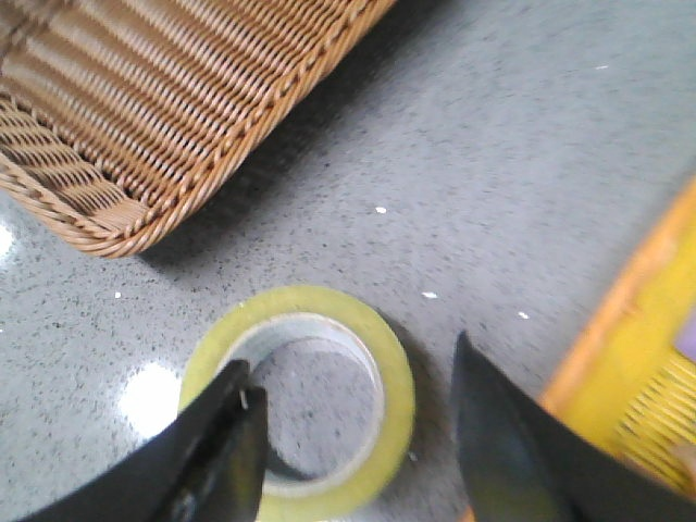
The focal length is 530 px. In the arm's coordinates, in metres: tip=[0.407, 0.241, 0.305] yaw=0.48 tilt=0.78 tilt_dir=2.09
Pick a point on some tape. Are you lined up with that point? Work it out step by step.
Tape: at (299, 397)
Where the gripper would land if it went straight down: (370, 443)
Offset right in the picture ≈ -0.040 m
Offset up in the picture ≈ 0.027 m
Picture right, in the arm's axes = (cos(yaw), sin(yaw)) = (cos(0.48), sin(0.48)) = (0.887, 0.462)
Picture up, in the arm's axes = (-sin(yaw), cos(yaw)) = (-0.462, 0.887)
Move = offset right × picture right + offset up × picture up = -0.040 × (0.887, 0.462) + 0.027 × (-0.462, 0.887) = (-0.048, 0.005) m
New position = tip + move = (0.407, 0.241) + (-0.048, 0.005) = (0.359, 0.246) m
Distance to move = √((-0.048)² + 0.005²) = 0.048 m
Lined up (within 0.02 m)? 0.048 ≥ 0.02, so no
